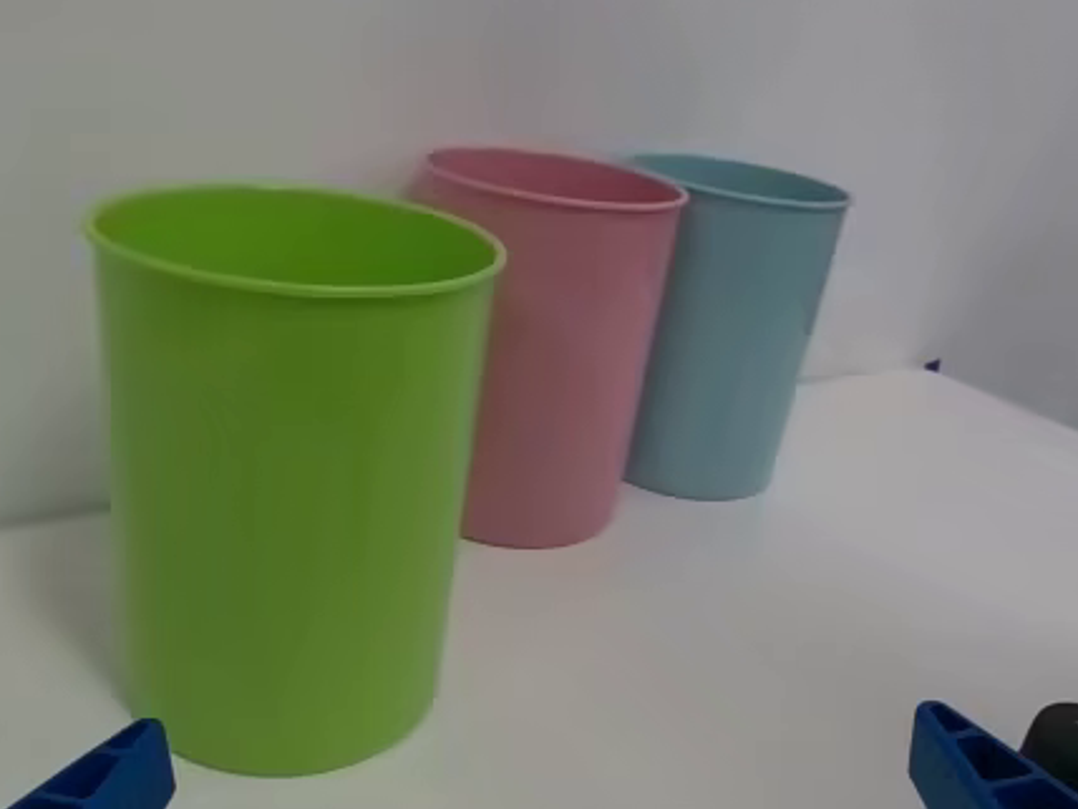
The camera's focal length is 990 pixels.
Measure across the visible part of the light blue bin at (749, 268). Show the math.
True size: about 26.6 cm
Edges: (735, 498), (740, 163)
Apparent size = sqrt((740 - 735)^2 + (498 - 163)^2) = 335 px
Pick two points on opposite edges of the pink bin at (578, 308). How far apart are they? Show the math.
True size: about 26.9 cm
Edges: (470, 538), (558, 155)
Apparent size = sqrt((558 - 470)^2 + (538 - 155)^2) = 393 px
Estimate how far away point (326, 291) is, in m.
0.332
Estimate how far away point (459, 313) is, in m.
0.369
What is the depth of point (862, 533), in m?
0.718
